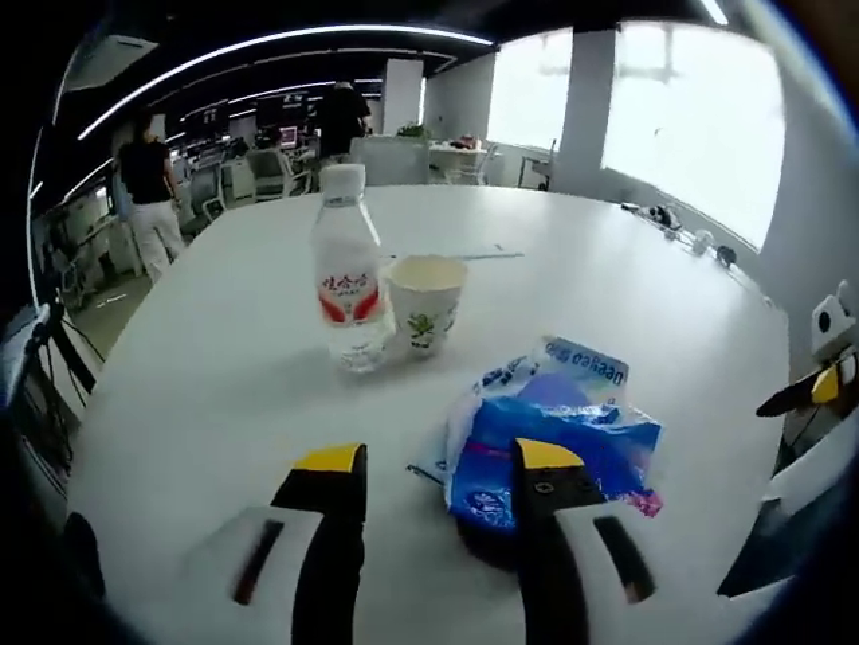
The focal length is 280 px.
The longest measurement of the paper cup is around 3.8 inches.
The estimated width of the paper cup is 2.2 inches.
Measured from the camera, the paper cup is 9.4 inches away.
